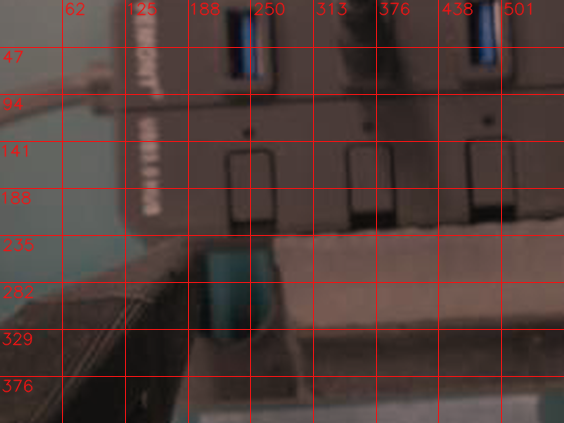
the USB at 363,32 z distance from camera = 21.2 cm
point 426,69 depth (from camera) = 23.4 cm
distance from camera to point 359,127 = 23.3 cm
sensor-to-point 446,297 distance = 22.8 cm
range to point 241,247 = 24.4 cm
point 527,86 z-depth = 23.2 cm
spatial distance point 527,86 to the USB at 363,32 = 3.6 cm
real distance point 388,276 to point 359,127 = 2.6 cm
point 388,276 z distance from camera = 23.0 cm
